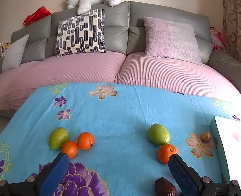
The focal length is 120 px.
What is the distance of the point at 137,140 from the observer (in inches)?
9.26

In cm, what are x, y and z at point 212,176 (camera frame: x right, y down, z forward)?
(19.2, 14.7, 14.8)

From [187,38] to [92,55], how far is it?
0.661 m

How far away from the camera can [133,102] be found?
0.336m

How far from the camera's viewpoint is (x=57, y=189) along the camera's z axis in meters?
0.137

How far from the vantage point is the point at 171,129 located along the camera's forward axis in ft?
0.846

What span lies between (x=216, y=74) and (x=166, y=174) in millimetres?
720

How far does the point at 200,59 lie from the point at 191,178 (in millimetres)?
871

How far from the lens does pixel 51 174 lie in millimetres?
63

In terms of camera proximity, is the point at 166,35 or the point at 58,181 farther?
the point at 166,35

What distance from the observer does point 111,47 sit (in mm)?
888

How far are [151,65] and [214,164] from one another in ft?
1.698

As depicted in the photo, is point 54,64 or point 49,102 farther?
point 54,64

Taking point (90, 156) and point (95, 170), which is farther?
point (90, 156)

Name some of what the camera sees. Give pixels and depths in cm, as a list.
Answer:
- grey sofa (119, 19): 88.7 cm
- table (115, 107): 31.5 cm
- green fruit (58, 137): 20.6 cm
- orange (166, 153): 18.2 cm

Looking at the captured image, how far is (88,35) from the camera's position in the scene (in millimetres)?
747

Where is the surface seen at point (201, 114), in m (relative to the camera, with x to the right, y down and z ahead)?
(0.246, 0.037, 0.301)

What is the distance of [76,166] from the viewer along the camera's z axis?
18.0cm
